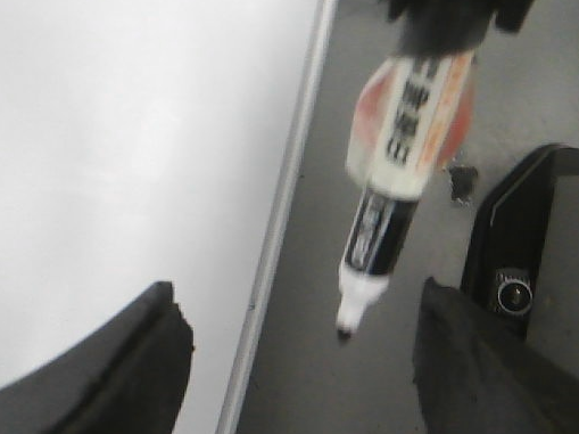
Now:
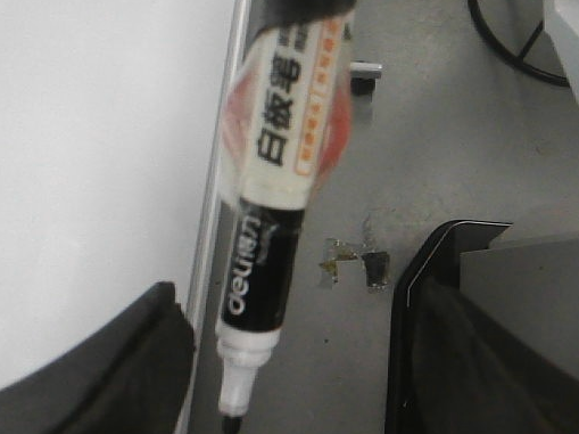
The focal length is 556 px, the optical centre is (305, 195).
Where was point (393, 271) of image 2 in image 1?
[480, 188]
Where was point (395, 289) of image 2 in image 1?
[479, 207]
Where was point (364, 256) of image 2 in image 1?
[452, 170]
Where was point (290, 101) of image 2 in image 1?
moved
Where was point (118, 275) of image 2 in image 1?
[220, 142]
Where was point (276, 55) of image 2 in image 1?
moved
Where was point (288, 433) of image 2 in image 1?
hidden
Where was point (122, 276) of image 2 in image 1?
[223, 143]
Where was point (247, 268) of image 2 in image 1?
moved
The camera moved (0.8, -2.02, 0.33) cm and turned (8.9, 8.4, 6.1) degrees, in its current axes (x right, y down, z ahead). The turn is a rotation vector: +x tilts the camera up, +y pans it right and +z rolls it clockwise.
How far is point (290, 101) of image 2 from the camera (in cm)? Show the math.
Same point in image 1: it moved, so can't triangulate
Estimated depth ≈ 11.3 cm
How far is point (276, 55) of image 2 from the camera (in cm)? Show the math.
Same point in image 1: it moved, so can't triangulate
Estimated depth ≈ 11.2 cm
